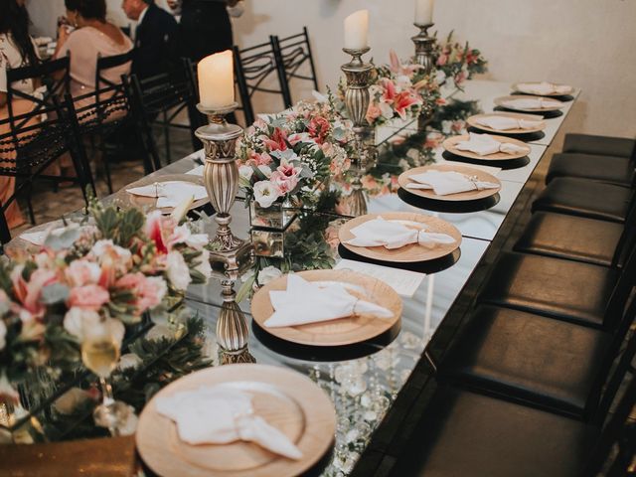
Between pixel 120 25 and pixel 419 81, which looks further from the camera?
pixel 120 25

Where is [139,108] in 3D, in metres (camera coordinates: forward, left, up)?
(2.39, 0.66, 0.48)

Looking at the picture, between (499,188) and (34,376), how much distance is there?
1.35m

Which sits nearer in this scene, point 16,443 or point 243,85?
point 16,443

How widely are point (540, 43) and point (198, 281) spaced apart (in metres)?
3.27

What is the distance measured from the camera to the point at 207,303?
1332mm

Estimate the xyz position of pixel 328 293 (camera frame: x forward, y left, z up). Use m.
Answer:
(1.23, -0.02, -0.11)

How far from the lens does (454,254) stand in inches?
60.2

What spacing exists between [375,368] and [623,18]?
3.28 metres

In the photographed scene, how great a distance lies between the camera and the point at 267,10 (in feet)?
15.0

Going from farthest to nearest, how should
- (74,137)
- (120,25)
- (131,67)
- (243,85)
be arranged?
(120,25)
(131,67)
(243,85)
(74,137)

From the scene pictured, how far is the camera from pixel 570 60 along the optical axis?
3.77 meters

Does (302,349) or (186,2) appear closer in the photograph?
(302,349)

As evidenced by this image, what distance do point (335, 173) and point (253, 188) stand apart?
0.30m

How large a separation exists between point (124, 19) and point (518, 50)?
3.13 metres

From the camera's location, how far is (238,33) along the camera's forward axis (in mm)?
4727

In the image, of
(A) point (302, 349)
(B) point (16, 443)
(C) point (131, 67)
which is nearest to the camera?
(B) point (16, 443)

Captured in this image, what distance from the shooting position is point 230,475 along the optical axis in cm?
84

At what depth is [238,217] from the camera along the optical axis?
5.81 ft

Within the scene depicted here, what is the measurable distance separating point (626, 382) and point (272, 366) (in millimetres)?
1659

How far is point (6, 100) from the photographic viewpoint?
3.44 metres

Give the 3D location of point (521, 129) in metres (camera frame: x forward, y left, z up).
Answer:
(2.47, -0.78, 0.42)

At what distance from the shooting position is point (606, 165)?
2.97m
